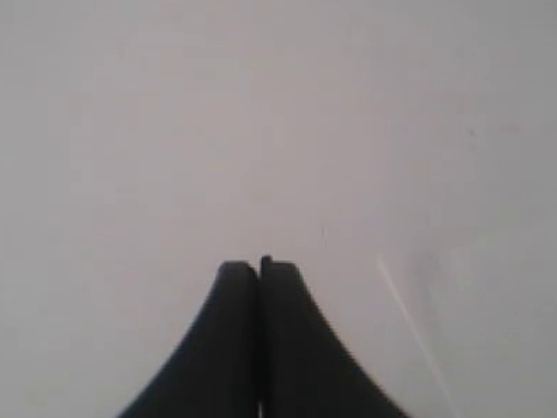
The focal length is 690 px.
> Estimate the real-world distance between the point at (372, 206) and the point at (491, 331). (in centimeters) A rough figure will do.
9 centimeters
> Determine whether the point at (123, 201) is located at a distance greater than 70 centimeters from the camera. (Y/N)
N
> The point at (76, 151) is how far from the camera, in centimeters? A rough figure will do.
41 centimeters
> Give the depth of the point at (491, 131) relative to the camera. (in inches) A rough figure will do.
16 inches
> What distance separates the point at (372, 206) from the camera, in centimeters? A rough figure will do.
37 centimeters
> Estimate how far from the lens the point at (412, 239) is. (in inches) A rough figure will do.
14 inches
